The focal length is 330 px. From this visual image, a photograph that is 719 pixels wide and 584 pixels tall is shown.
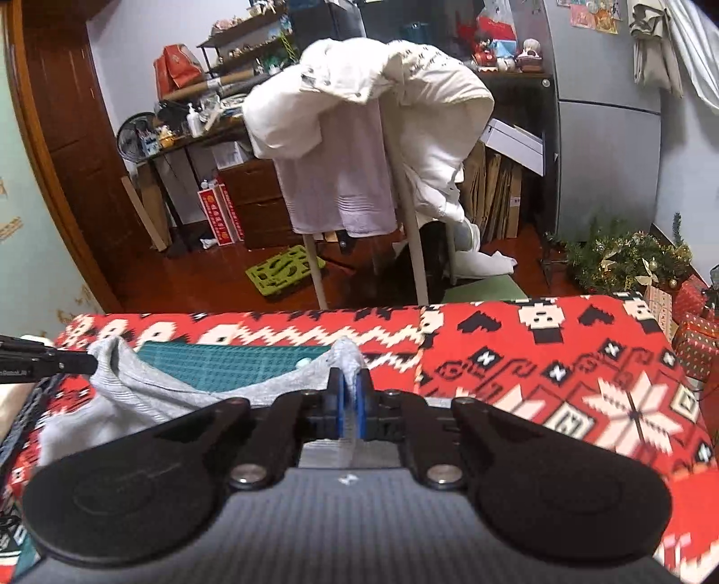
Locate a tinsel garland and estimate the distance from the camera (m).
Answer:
(624, 258), 0.910 m

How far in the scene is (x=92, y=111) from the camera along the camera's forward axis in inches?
65.88

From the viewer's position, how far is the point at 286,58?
1.393m

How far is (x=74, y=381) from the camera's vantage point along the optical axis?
37.5 centimetres

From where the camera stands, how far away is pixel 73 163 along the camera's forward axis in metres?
1.625

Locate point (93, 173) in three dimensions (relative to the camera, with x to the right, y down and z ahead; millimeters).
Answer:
(-1867, -894, 1807)

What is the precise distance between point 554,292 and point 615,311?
870 millimetres

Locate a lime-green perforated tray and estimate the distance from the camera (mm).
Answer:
(285, 272), 1414 mm

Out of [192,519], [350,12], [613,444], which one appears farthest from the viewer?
[350,12]

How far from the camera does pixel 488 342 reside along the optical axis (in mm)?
290

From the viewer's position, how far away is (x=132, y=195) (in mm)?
2131

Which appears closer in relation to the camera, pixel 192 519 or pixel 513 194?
pixel 192 519

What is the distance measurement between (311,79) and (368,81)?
95mm

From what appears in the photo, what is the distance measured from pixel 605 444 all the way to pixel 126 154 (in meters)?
2.601

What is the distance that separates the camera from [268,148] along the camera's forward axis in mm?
636

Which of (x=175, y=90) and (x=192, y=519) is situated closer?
(x=192, y=519)

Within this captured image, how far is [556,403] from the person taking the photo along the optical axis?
216 millimetres

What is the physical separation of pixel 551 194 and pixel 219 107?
161.5 centimetres

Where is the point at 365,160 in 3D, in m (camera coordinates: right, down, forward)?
(0.038, -0.280, 0.656)
